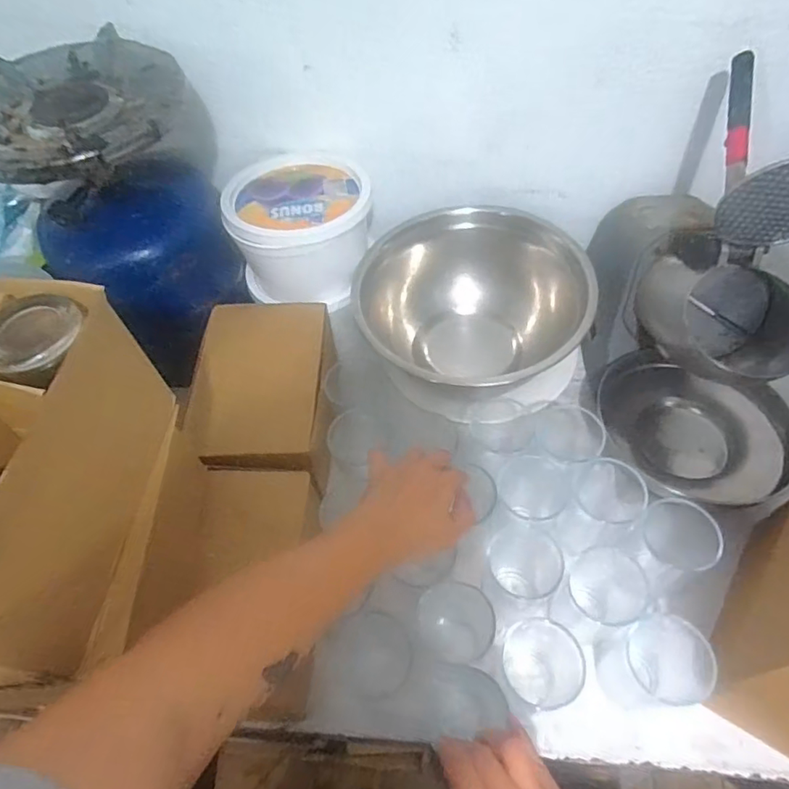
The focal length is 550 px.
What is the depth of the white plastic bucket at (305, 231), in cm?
66.1
